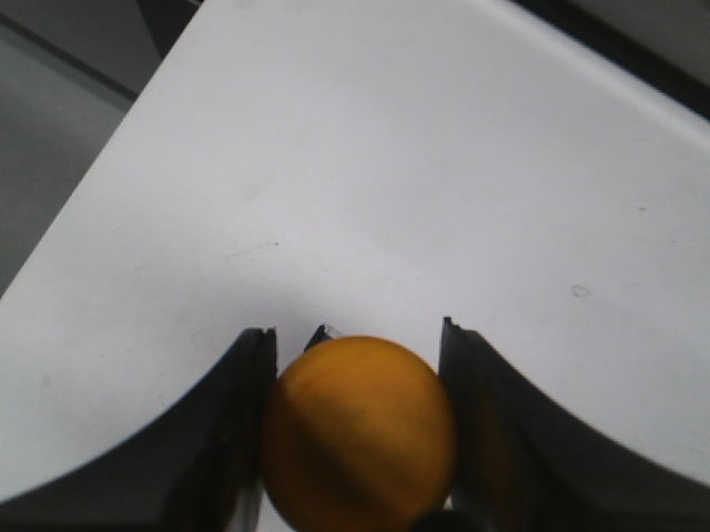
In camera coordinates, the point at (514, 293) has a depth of 26 cm.
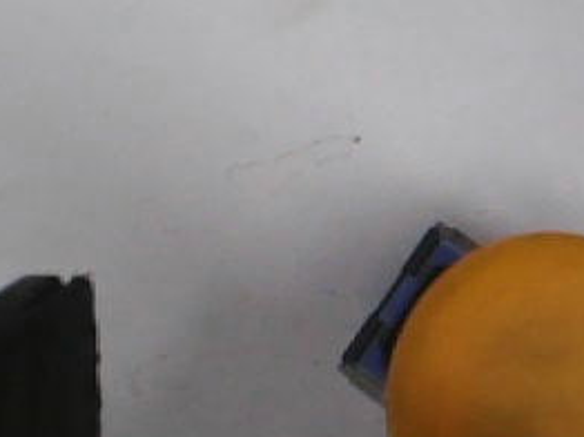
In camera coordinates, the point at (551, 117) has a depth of 20 cm.
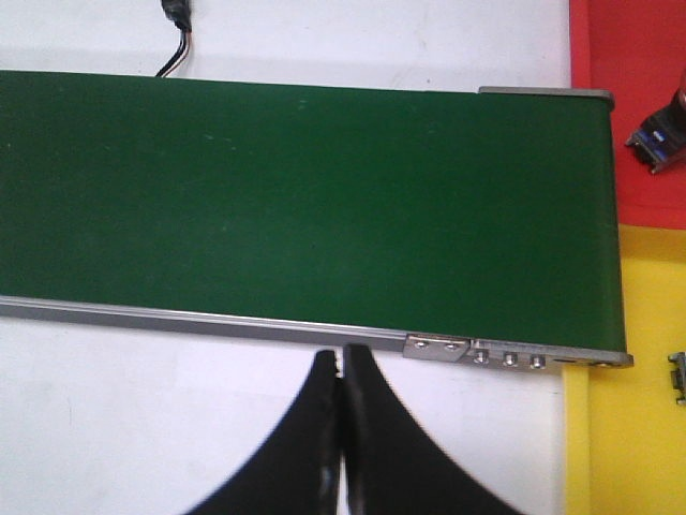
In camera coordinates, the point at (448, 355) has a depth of 30 cm.
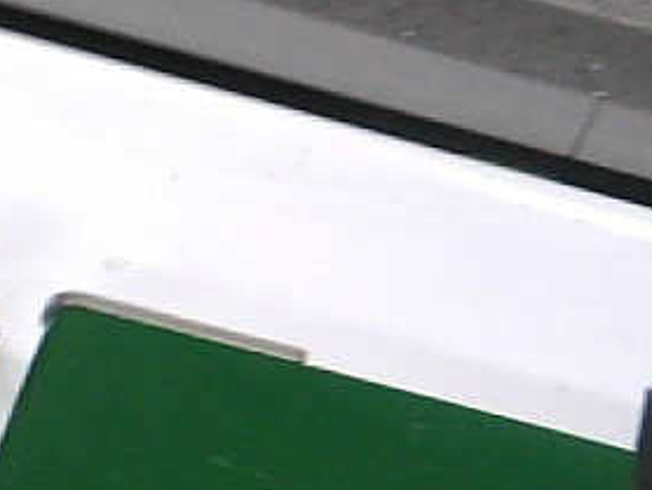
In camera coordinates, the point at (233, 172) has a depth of 49 cm.
